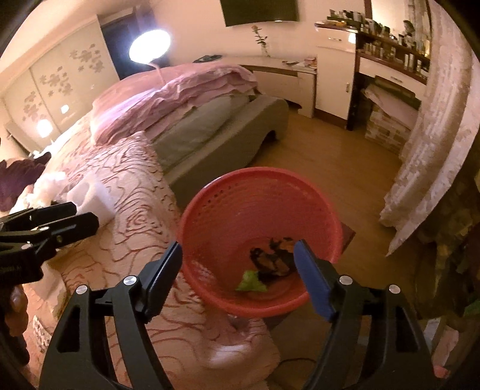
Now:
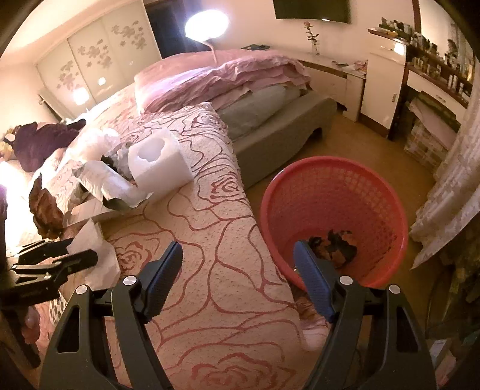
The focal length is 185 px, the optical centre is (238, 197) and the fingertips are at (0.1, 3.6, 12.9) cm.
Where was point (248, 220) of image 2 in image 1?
[151, 250]
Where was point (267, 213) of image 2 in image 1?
[184, 237]
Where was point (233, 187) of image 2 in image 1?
[142, 219]
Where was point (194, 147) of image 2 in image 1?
[119, 183]
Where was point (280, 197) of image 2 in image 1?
[202, 217]
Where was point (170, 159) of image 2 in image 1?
[91, 202]
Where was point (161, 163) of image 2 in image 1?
[85, 207]
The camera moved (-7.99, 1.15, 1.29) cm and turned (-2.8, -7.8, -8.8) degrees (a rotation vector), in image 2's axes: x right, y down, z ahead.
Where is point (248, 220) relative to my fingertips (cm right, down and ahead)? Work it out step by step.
Same point in image 1: (151, 250)
Lens distortion: too large to triangulate
Depth ~ 16.6 cm
Right of the camera = (x - centre x) * depth / focal length = (248 - 238) * 16.6 / 185 = 0.9 cm
Down from the camera = (y - centre y) * depth / focal length = (220 - 197) * 16.6 / 185 = 2.1 cm
From the fingertips = (right, down, depth) - fingertips = (0.9, 2.1, 16.6) - (0.1, 3.6, 12.9) = (0.8, -1.5, 3.7) cm
Is that point where the fingertips would close? no
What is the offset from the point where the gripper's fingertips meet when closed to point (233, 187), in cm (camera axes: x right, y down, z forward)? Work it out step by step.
Same point in image 1: (142, 219)
Lens distortion: too large to triangulate
Depth ~ 19.3 cm
Right of the camera = (x - centre x) * depth / focal length = (233 - 238) * 19.3 / 185 = -0.5 cm
Down from the camera = (y - centre y) * depth / focal length = (187 - 197) * 19.3 / 185 = -1.0 cm
From the fingertips = (right, down, depth) - fingertips = (-0.5, -1.0, 19.3) - (0.1, 3.6, 12.9) = (-0.6, -4.6, 6.4) cm
Is that point where the fingertips would close? no
